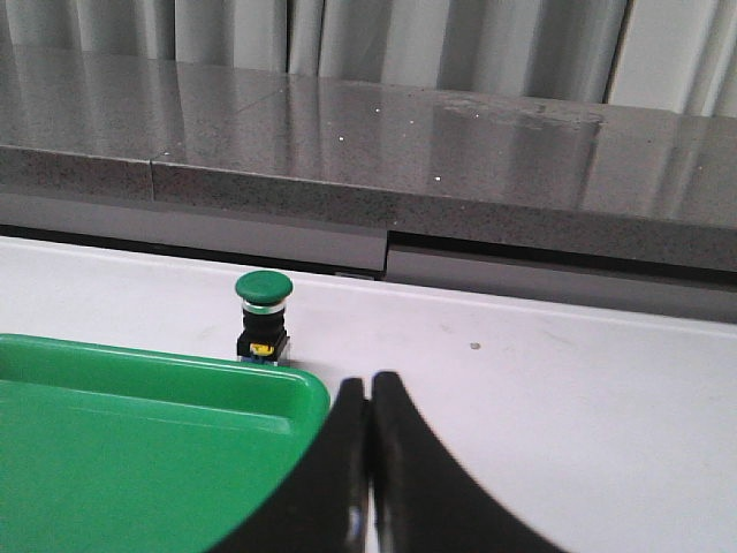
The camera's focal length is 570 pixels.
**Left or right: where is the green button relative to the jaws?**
left

